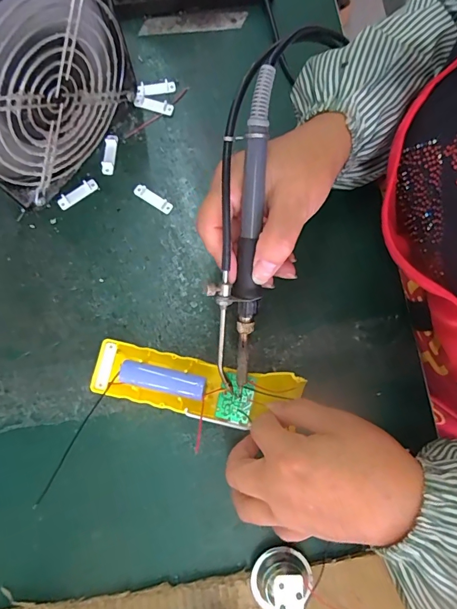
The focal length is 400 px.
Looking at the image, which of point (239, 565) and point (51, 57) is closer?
point (51, 57)

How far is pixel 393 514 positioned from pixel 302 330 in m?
0.158

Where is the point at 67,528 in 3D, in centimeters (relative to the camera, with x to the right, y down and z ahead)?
(-12.4, 17.2, 30.9)

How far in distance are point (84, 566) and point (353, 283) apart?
0.310m

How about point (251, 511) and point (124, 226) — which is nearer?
point (251, 511)

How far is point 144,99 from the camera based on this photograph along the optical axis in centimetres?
36.9

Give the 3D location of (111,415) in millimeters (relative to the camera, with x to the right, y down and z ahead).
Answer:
(-94, 89, 323)

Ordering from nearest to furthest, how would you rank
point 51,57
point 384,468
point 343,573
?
point 384,468
point 51,57
point 343,573

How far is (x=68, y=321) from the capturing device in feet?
1.097

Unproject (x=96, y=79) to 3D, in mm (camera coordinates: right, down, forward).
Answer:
(-101, -173, 309)

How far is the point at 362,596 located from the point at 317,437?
0.513 feet

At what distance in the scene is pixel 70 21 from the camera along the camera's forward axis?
25.5 cm

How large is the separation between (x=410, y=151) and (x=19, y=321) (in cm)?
32.0

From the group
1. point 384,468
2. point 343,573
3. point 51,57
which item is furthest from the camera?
point 343,573

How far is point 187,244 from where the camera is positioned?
350mm

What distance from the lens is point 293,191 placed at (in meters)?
0.245

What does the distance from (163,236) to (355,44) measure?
0.201 meters

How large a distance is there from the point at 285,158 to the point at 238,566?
0.301m

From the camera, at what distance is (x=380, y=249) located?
1.142 feet

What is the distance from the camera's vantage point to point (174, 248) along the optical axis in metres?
0.349

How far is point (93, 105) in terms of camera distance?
32.1cm

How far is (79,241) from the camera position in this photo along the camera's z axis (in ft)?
1.143

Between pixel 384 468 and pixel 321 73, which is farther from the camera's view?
pixel 321 73
